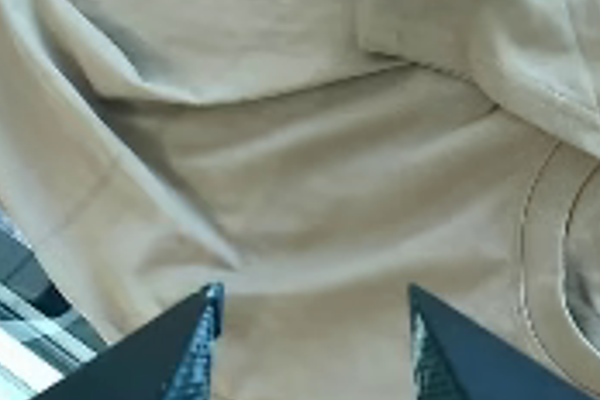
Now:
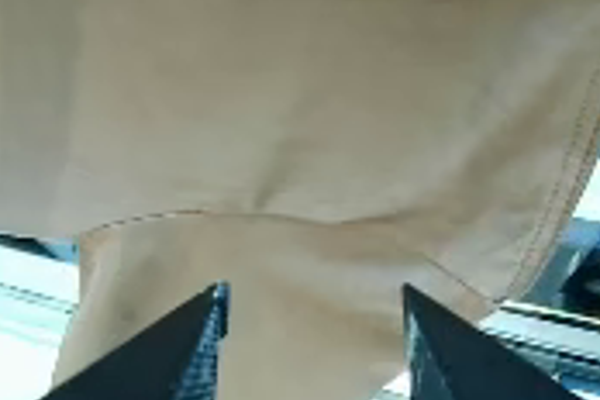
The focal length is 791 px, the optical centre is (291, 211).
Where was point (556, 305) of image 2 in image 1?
out of view
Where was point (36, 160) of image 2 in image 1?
hidden
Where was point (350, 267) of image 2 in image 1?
out of view
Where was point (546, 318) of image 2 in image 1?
out of view
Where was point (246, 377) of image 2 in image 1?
out of view
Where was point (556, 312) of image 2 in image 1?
out of view
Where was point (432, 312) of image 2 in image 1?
on the gripper
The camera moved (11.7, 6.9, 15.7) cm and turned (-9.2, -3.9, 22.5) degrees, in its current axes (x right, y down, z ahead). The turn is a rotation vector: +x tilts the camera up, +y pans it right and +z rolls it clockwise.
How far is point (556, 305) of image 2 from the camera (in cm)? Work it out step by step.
Match in image 1: out of view, so can't triangulate
Depth ≈ 34.0 cm
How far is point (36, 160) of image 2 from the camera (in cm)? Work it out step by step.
Match in image 1: hidden, so can't triangulate
Depth ≈ 35.7 cm
